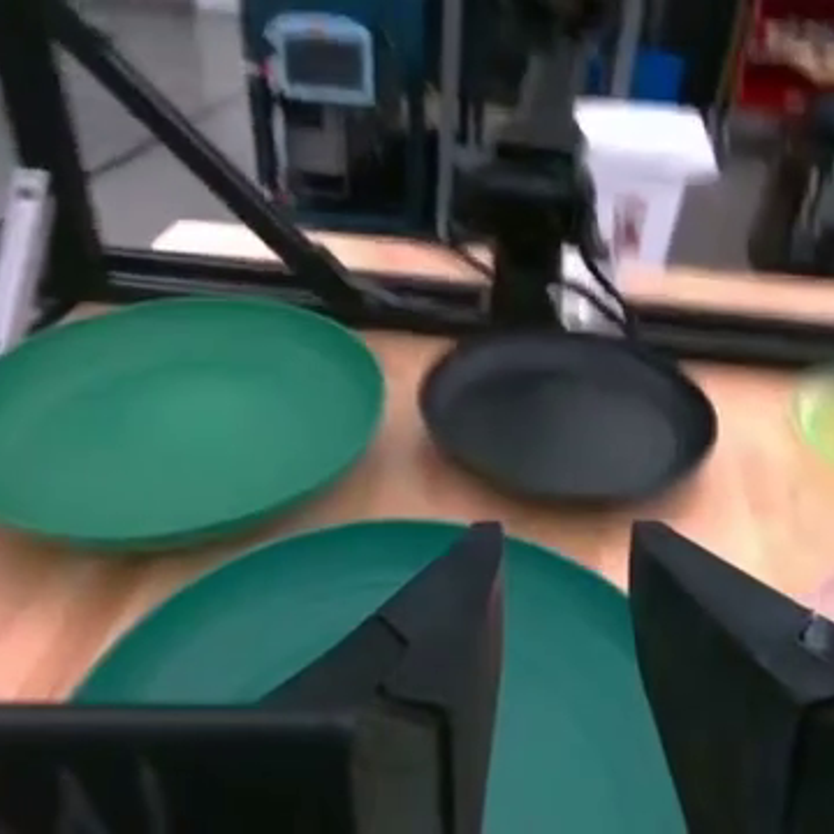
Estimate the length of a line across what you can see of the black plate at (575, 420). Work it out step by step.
Actual span: about 18.9 cm
Opposite edges: (425, 417), (714, 417)
Span in pixels = 714 - 425 = 289 px
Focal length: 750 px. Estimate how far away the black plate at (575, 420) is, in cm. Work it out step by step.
Distance from the camera = focal length * actual span / span in pixels = 750 * 18.9 / 289 = 49.0 cm
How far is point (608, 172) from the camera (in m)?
2.180
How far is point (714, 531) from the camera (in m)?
0.438
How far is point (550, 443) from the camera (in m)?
0.487
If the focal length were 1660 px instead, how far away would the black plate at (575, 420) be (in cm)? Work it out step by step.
Distance from the camera = focal length * actual span / span in pixels = 1660 * 18.9 / 289 = 108.6 cm
